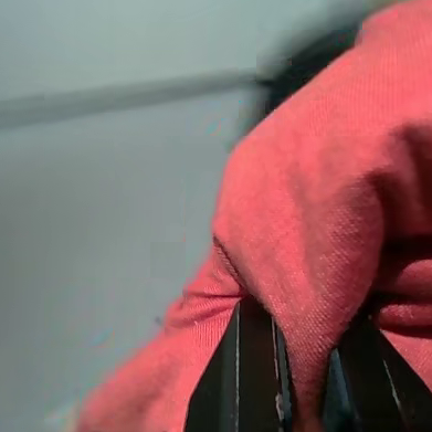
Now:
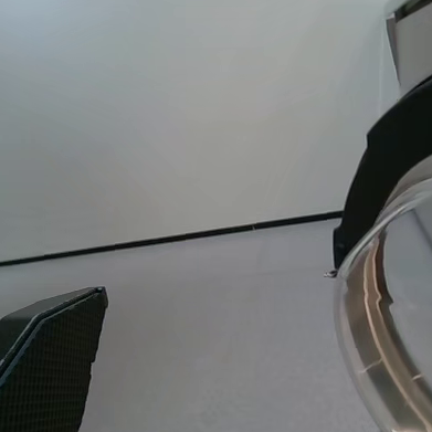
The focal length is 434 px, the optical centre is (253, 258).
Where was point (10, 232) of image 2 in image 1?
out of view
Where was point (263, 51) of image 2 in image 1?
out of view
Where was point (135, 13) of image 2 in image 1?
out of view
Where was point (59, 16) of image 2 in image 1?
out of view
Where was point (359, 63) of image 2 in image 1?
out of view
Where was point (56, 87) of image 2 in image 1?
out of view
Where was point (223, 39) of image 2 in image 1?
out of view
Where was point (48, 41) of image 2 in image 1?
out of view
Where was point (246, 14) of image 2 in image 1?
out of view
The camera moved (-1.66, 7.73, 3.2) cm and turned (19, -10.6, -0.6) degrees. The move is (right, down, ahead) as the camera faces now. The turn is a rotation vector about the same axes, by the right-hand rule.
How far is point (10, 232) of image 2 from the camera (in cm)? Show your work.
In image 1: out of view, so can't triangulate
Depth by eye ≈ 206.0 cm
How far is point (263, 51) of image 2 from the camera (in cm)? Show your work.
In image 1: out of view, so can't triangulate
Depth by eye ≈ 154.4 cm
